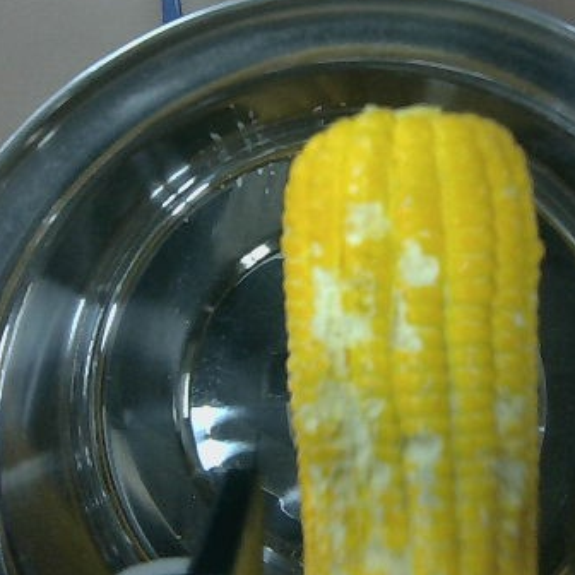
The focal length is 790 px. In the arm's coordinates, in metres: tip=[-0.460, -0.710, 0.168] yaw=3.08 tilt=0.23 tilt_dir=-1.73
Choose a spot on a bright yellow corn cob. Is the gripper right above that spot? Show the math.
Bright yellow corn cob: pixel (414, 377)
Going straight down, the gripper lands at: (411, 507)
Offset right in the image ≈ 0.001 m
Offset up in the image ≈ 0.026 m
Image right, in the arm's axes = (cos(yaw), sin(yaw)) = (cos(3.08), sin(3.08)) = (-0.998, 0.062)
Image up, in the arm's axes = (-sin(yaw), cos(yaw)) = (-0.062, -0.998)
Move = offset right · image right + offset up · image up = 0.001 · (-0.998, 0.062) + 0.026 · (-0.062, -0.998) = (-0.003, -0.026) m
Goal = tip + move = (-0.460, -0.710) + (-0.003, -0.026) = (-0.463, -0.736) m
Length of the move = √((-0.003)² + (-0.026)²) = 0.026 m
Lined up (within 0.02 m)? 0.026 ≥ 0.02, so no
